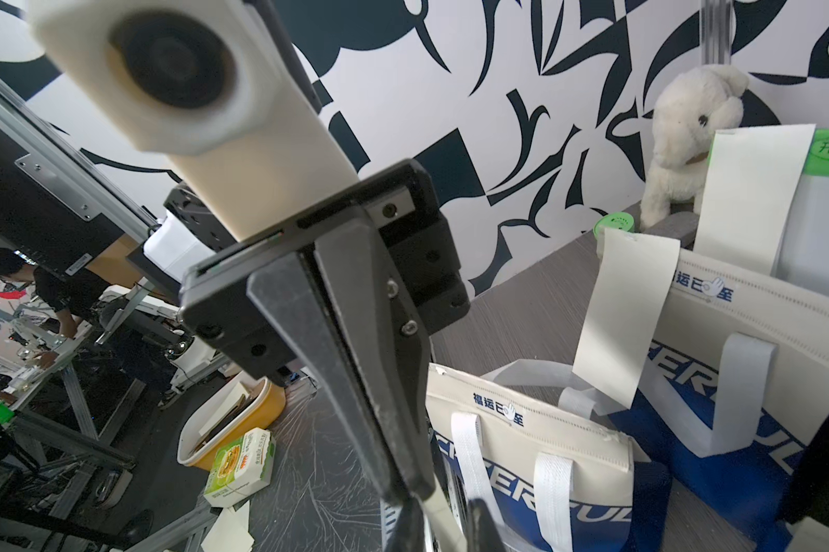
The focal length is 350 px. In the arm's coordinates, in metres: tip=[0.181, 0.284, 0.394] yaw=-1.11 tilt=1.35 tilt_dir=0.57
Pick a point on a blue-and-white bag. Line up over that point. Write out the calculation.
Blue-and-white bag: pixel (758, 378)
Spot straight below the gripper: (457, 513)
Offset right in the picture ≈ 0.145 m
Offset up in the picture ≈ 0.114 m
Picture right, in the arm's axes = (cos(yaw), sin(yaw)) = (cos(-1.11), sin(-1.11)) = (0.445, -0.896)
Picture up, in the arm's axes = (-sin(yaw), cos(yaw)) = (0.896, 0.445)
Move = offset right × picture right + offset up × picture up = 0.145 × (0.445, -0.896) + 0.114 × (0.896, 0.445) = (0.167, -0.079) m
Target = tip + move = (0.181, 0.284) + (0.167, -0.079) = (0.348, 0.205) m
Distance to move = √(0.167² + (-0.079)²) = 0.185 m
Lined up to begin with (within 0.02 m)? 0.185 ≥ 0.02, so no
